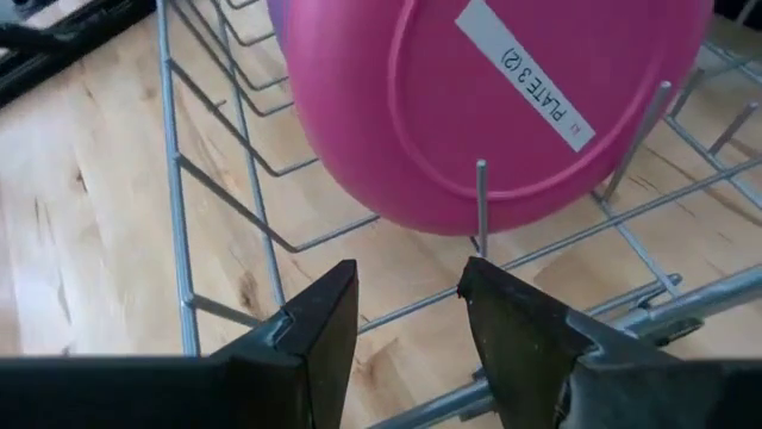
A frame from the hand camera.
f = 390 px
the pink plate at column 478, row 107 sideways distance from gripper	right by 2.8 centimetres
camera-to-pink plate at column 478, row 107 distance	15.5 centimetres
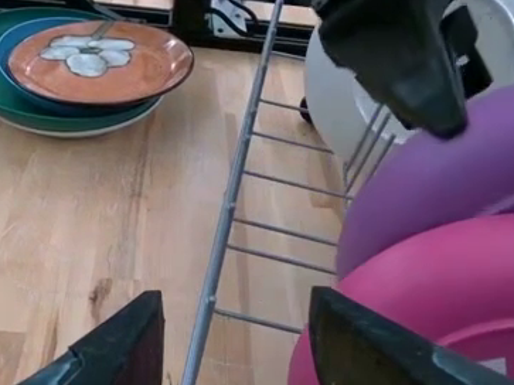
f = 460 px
the pink plate at column 450, row 323 sideways distance from gripper	right by 9.4 centimetres
camera-to-pink plate at column 450, row 323 distance	18.7 centimetres
